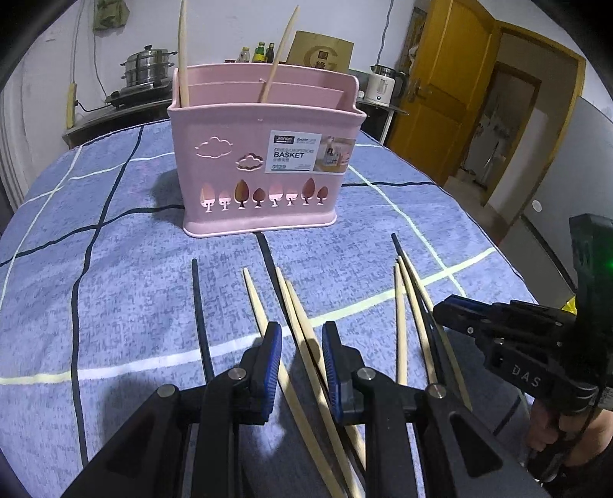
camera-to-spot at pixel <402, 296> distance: 7.0 inches
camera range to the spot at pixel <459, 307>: 5.8 inches
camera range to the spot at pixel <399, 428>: 2.0 inches
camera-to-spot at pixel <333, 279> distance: 7.1 inches
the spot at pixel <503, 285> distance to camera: 8.6 inches
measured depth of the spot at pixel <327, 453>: 3.9 inches
